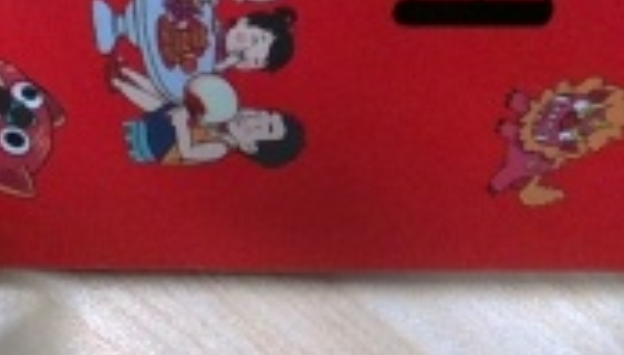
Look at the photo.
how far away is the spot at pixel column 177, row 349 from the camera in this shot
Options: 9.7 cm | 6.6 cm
9.7 cm
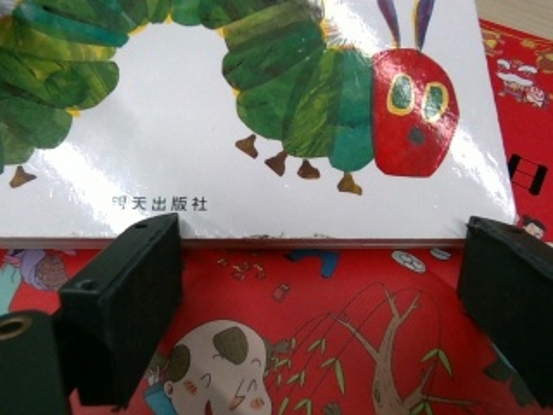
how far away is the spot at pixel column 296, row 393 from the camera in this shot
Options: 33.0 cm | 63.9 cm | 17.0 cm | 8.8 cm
8.8 cm
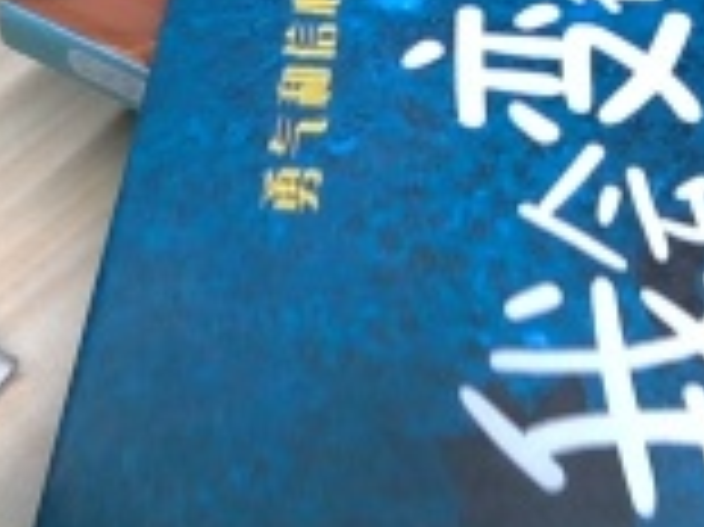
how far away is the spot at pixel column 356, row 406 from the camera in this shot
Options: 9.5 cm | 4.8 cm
9.5 cm
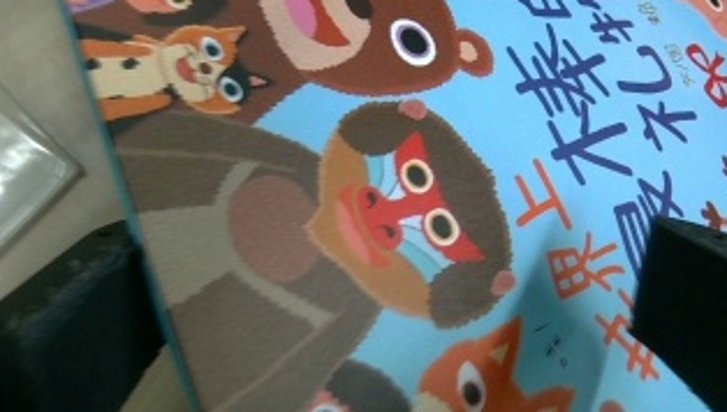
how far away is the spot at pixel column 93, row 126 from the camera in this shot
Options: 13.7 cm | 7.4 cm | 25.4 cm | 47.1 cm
13.7 cm
